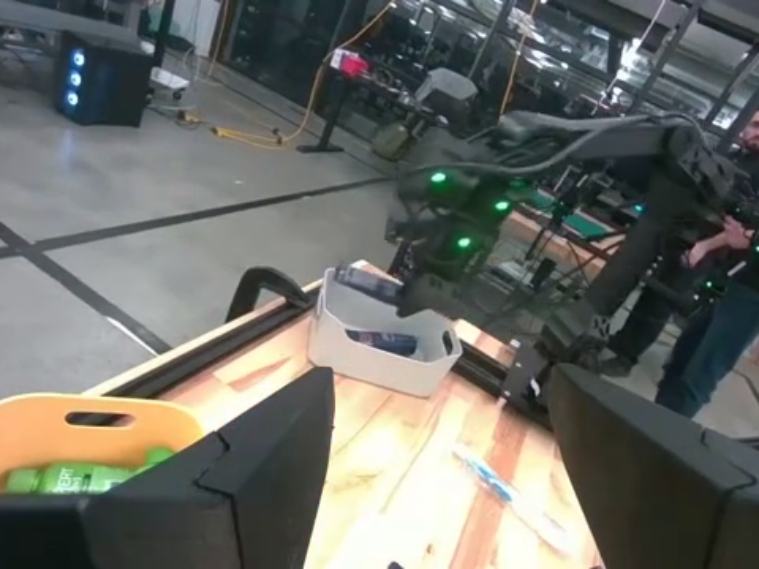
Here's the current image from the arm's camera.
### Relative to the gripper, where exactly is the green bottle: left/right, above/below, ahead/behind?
10.2 in to the left; 8.0 in down; 8.2 in forward.

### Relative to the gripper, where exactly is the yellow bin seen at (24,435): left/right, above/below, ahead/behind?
11.0 in to the left; 6.5 in down; 8.1 in forward.

